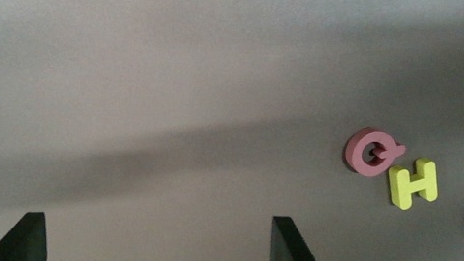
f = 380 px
- From the camera's view, is it false that the yellow h-like letter at x=422, y=183 is to the right of the gripper?
- no
- Is the horizontal gap from the pink q-like letter at x=387, y=150 to the left edge bigger than half the image width?
- yes
